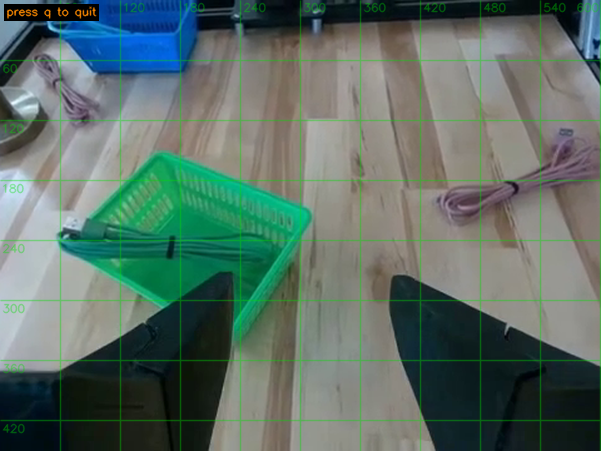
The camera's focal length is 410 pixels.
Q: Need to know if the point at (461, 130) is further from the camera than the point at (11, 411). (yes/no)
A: yes
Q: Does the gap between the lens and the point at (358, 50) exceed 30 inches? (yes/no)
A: no
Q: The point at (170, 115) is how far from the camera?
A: Maybe 18.4 inches.
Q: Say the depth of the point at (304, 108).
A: Somewhere near 18.2 inches.
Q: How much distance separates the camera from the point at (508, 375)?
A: I'd estimate 2.4 inches.
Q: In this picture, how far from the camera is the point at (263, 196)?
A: It's about 12.1 inches away.
